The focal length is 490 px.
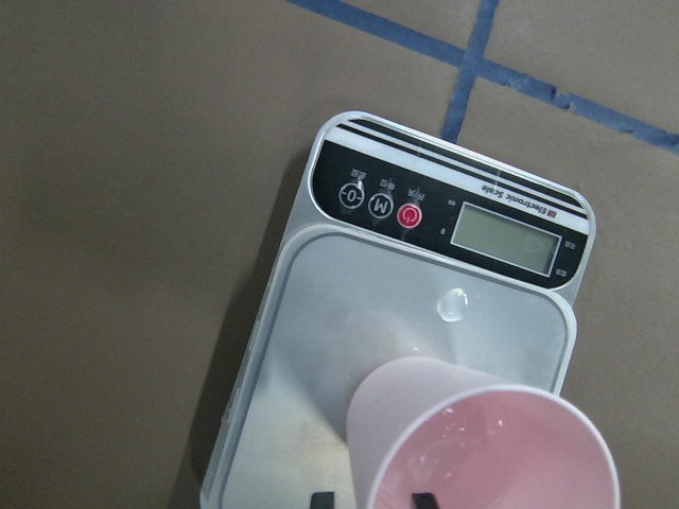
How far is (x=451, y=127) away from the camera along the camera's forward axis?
0.256 m

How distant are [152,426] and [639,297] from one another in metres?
0.268

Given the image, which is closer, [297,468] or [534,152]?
[297,468]

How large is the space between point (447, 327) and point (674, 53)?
20.6cm

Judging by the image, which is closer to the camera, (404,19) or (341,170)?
(341,170)

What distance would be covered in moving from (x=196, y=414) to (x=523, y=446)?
15.0 cm

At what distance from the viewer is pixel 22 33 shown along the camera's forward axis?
22.3 centimetres

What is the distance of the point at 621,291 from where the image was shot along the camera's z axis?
0.275 meters

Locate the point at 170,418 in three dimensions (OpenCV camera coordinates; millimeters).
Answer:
(-82, 78, 240)

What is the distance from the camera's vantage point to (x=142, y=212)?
23.4 cm

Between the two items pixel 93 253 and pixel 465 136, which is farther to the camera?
pixel 465 136

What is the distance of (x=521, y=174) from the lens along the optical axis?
0.793ft

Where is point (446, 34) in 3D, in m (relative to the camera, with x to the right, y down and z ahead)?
(0.054, -0.115, 0.253)

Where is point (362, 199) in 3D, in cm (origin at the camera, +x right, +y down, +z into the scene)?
(1.0, -2.7, 23.0)

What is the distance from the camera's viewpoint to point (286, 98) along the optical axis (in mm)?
242

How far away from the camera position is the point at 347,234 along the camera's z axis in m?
0.216

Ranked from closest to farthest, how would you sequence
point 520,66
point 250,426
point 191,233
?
1. point 250,426
2. point 191,233
3. point 520,66

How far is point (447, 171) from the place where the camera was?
23.6cm

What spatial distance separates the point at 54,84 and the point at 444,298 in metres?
0.204

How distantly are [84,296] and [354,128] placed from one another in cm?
14.9

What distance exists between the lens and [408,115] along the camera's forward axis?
25.2 centimetres

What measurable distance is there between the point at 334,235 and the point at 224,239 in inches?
2.34

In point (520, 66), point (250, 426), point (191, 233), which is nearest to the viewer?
point (250, 426)
